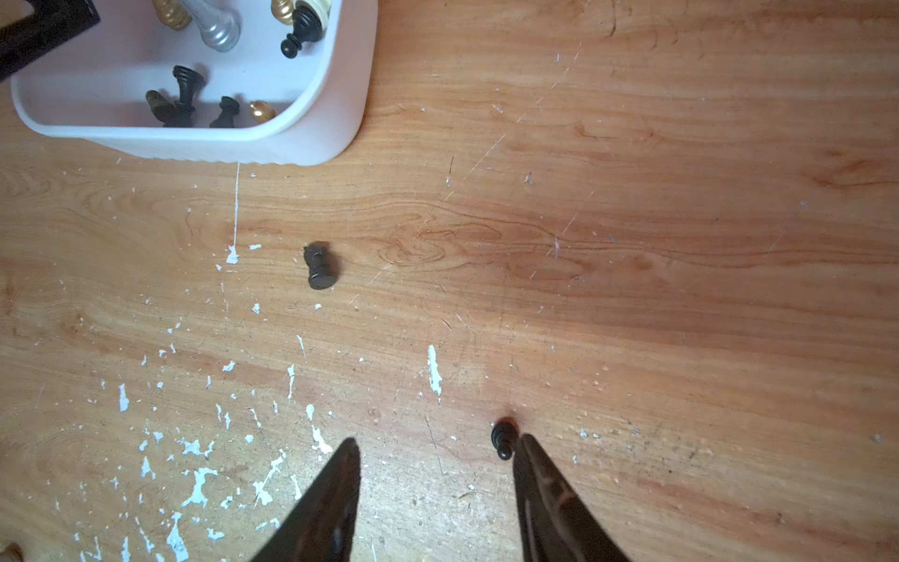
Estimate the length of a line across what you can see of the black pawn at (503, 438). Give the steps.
Real size ≈ 2.3 cm
Opposite edges: (498, 455), (510, 416)
Apparent size = √((510 − 498)² + (455 − 416)²) = 41 px
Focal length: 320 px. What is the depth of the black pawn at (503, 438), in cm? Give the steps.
Depth = focal length × real size / apparent size = 320 × 2.3 / 41 = 18.0 cm
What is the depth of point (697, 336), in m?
0.172
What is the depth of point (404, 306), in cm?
20.9
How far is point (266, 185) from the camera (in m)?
0.241
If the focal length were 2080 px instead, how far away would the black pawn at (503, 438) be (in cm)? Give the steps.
Depth = focal length × real size / apparent size = 2080 × 2.3 / 41 = 116.7 cm
